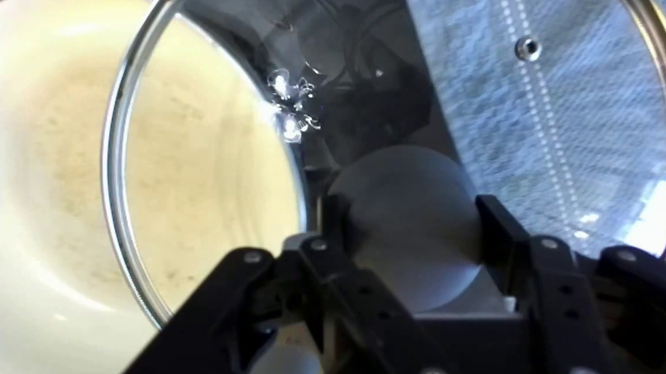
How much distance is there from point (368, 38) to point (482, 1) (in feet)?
0.255

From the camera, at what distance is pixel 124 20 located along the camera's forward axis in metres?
0.267

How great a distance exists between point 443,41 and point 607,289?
0.698ft

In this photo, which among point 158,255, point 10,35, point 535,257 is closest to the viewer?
point 535,257

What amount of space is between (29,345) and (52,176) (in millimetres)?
130

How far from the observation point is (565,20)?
280 mm

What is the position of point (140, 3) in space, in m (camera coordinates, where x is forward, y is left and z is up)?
(0.245, 0.111, 0.106)

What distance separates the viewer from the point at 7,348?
0.317 meters

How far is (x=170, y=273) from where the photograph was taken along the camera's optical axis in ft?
1.061

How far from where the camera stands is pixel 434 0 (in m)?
0.281

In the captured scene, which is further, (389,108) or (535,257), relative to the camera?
(389,108)

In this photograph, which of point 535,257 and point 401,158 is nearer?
point 535,257

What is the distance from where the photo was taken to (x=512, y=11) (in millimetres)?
281

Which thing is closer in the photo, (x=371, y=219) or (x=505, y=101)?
(x=371, y=219)

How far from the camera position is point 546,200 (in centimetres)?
31.0

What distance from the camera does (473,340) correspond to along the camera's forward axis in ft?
0.295

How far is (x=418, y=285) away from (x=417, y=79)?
182mm

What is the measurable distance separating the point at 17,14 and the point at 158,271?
190 millimetres

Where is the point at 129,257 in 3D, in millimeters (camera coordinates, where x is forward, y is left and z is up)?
(218, 104, -36)

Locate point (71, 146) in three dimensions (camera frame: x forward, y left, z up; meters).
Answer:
(0.311, 0.191, 0.029)

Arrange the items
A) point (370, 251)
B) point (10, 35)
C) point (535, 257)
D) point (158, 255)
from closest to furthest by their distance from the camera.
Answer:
1. point (535, 257)
2. point (370, 251)
3. point (10, 35)
4. point (158, 255)

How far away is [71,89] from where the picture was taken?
11.71 inches

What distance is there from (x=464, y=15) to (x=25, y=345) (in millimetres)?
398
